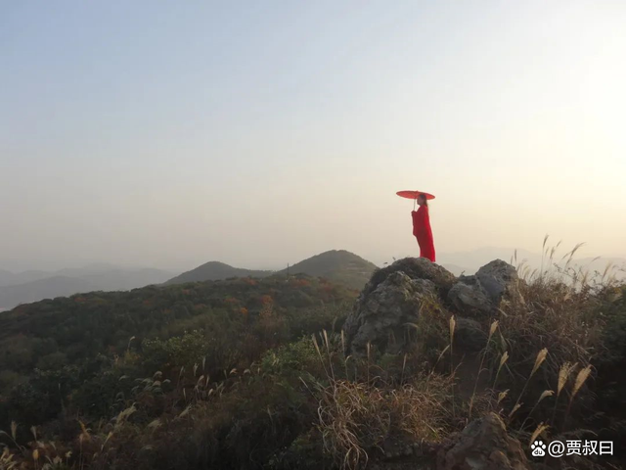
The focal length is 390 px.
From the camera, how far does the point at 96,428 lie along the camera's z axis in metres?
5.47

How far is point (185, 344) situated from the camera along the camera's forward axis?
7.45 meters

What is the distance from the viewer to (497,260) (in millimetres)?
8078

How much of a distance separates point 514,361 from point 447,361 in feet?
2.91

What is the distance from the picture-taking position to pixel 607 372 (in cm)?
462

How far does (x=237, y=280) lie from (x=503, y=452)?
1087 inches

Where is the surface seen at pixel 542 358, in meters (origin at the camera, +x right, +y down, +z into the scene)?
(2.03, 1.09, 3.43)

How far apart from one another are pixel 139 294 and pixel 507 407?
25283 mm

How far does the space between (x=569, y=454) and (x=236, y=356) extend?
5.18 m

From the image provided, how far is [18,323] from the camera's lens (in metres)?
20.7

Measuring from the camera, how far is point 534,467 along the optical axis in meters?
3.15

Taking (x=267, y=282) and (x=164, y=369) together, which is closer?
(x=164, y=369)

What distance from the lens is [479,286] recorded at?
7.08 m

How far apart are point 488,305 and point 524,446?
10.5 ft

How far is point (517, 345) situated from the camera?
479cm

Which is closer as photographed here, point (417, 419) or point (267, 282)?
point (417, 419)

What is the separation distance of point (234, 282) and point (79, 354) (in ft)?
44.4

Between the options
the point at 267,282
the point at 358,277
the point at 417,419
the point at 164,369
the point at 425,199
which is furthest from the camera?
the point at 358,277

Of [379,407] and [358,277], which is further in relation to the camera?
[358,277]

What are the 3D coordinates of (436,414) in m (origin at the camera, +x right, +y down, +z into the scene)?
(1.19, 1.72, 3.73)

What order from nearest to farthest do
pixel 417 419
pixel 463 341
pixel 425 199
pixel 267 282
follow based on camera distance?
pixel 417 419
pixel 463 341
pixel 425 199
pixel 267 282

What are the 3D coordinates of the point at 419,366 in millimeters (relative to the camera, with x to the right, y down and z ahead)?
(1291, 1600, 4723)

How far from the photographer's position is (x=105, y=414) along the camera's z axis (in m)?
6.44
